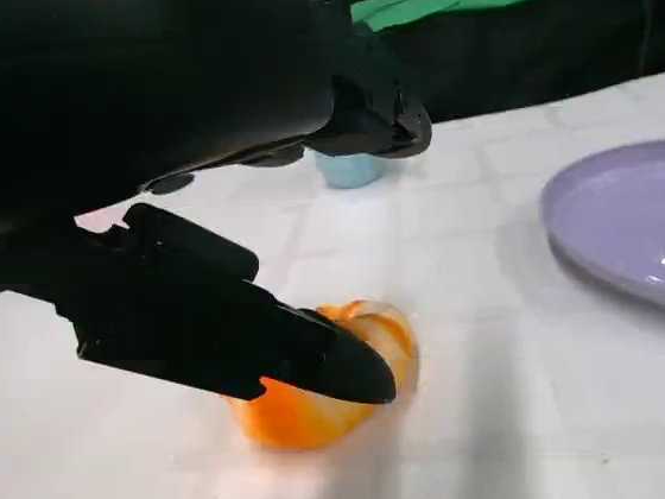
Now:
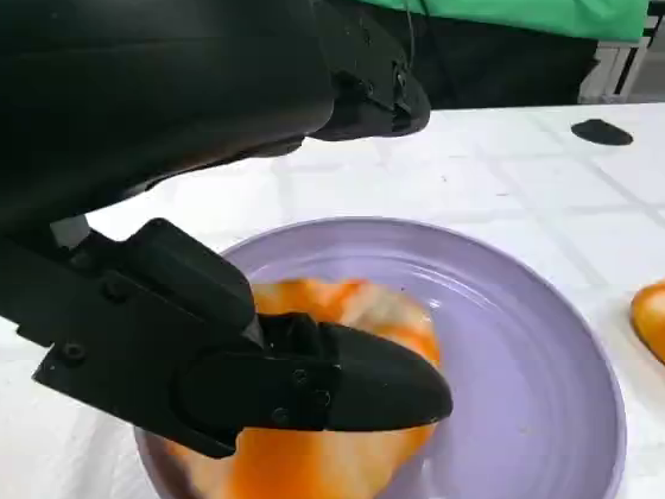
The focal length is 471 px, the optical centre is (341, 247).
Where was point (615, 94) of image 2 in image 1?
out of view
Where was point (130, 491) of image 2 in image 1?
[552, 294]
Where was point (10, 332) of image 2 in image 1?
[421, 231]
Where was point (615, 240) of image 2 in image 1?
out of view
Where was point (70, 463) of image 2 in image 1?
[505, 284]
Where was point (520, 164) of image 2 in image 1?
out of view
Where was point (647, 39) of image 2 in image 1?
out of view
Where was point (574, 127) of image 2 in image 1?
out of view
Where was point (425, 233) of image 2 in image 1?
out of view
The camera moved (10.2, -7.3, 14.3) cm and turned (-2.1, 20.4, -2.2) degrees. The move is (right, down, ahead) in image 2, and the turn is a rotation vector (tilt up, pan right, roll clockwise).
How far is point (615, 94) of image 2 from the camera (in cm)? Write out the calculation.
In image 1: out of view, so can't triangulate
Estimated depth ≈ 71.2 cm
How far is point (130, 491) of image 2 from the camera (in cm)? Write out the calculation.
In image 1: (552, 294)
Lens distortion: small
Without the rotation = (552, 294) rotated by (2.1, -20.4, 2.2) degrees = (370, 277)
Parallax in x = 370 − 130 = 240 px
Pixels from centre = 370 − 341 = 29 px
Depth = (focal length × move right − pixels from centre × move ahead) / parallax = (471 × 10.2 − 29 × 14.3) / 240 = (4804.2 − 414.7) / 240 = 4389.5 / 240 = 18.3 cm
